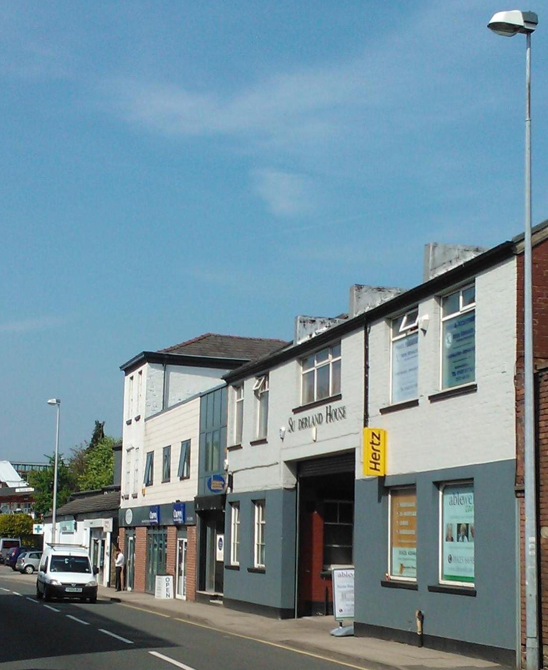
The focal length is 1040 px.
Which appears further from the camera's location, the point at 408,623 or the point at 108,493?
the point at 108,493

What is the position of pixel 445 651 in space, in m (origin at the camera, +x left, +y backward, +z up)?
(-3.12, -18.88, -5.74)

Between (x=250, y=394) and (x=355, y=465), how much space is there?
8.04 metres

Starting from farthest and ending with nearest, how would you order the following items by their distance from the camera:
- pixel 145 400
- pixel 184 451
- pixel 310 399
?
pixel 145 400
pixel 184 451
pixel 310 399

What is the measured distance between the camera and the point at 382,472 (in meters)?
21.9

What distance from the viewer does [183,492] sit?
38503 mm

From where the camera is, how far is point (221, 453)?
112 feet

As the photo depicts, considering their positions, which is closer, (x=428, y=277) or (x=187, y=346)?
(x=428, y=277)

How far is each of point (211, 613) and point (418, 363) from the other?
1230cm

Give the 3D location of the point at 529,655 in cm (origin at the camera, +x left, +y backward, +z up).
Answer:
(-392, -1595, -492)

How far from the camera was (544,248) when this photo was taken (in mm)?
17924

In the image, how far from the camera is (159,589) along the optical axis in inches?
1521

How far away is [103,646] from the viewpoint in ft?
61.1

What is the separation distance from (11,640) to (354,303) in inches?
439

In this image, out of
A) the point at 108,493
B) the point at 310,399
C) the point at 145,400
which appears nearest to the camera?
the point at 310,399

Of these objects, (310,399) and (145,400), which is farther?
(145,400)

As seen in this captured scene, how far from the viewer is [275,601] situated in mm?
27600

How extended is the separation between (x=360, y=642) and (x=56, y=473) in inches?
1417

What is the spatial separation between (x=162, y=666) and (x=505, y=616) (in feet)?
18.6

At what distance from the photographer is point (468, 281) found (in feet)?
62.7

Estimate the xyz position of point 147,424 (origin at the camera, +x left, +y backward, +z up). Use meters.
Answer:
(5.52, -45.36, -3.91)

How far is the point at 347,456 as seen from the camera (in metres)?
24.7

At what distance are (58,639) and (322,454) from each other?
832 cm
